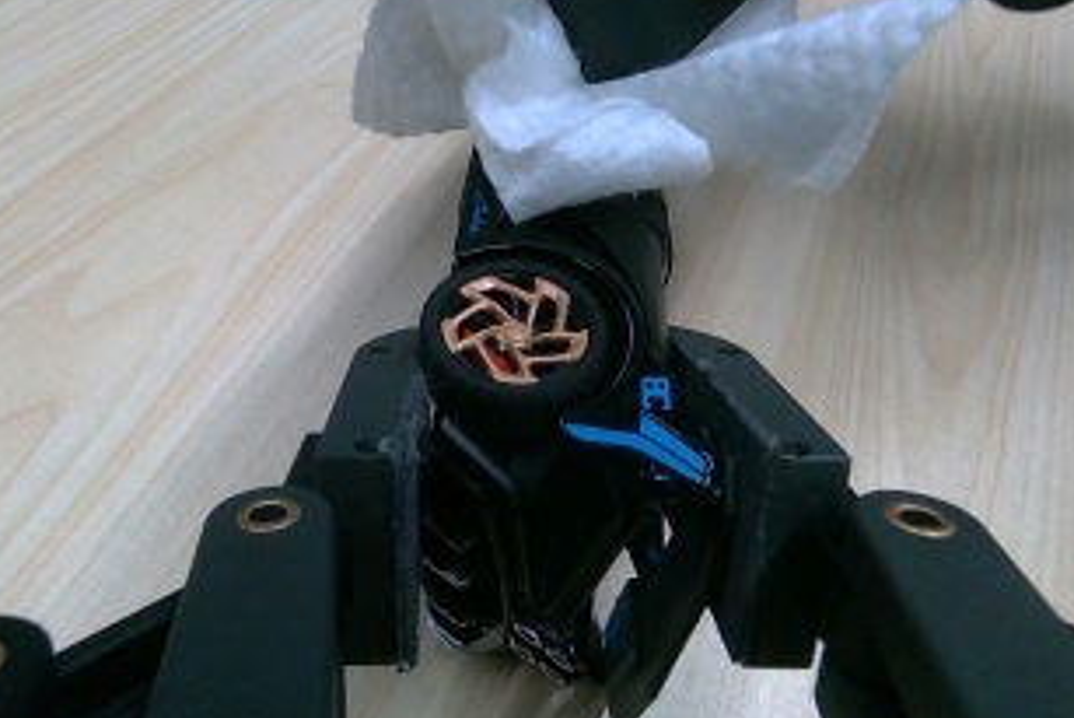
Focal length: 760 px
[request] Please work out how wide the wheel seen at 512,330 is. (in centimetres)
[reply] 2.0 centimetres
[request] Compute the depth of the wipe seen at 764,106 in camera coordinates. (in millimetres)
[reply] 93 millimetres
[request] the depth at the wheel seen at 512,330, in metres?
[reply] 0.077 metres
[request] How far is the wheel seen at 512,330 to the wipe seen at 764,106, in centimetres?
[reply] 4.5 centimetres
